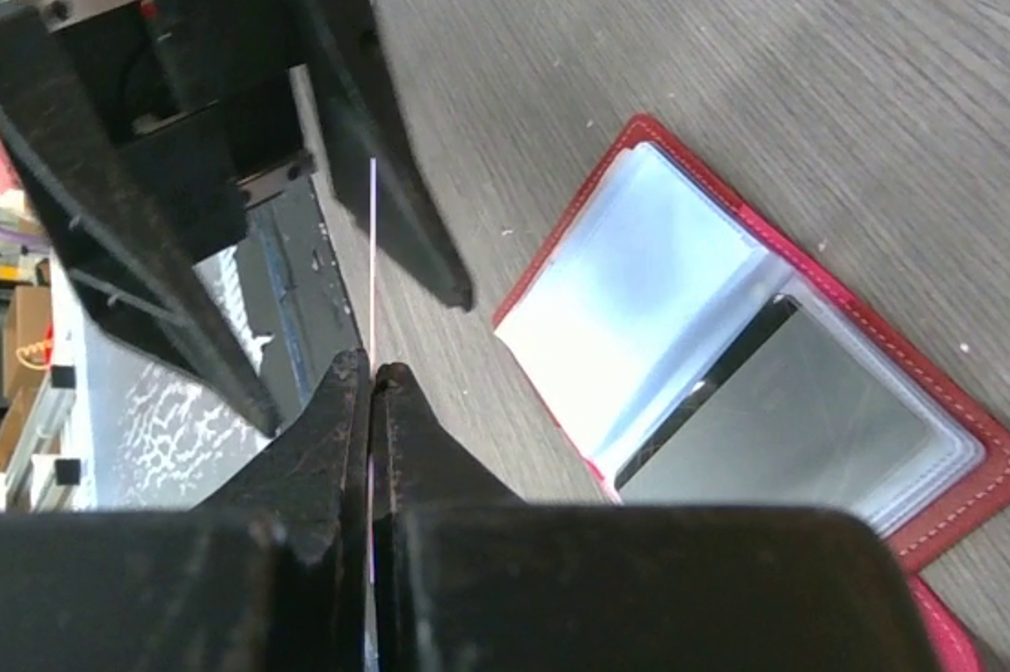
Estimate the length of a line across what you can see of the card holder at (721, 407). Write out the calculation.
True size ~ 15.7 cm
Opposite edges: (552, 235), (924, 563)
Size in the image = sqrt((924 - 552)**2 + (563 - 235)**2) = 496 px
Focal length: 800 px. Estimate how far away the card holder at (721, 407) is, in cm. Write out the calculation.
Distance = focal length * true size / size in the image = 800 * 15.7 / 496 = 25.3 cm
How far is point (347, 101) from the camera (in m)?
0.223
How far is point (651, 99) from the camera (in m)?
0.280
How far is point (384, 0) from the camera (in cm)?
43.8
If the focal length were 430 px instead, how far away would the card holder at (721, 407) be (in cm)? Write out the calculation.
Distance = focal length * true size / size in the image = 430 * 15.7 / 496 = 13.6 cm
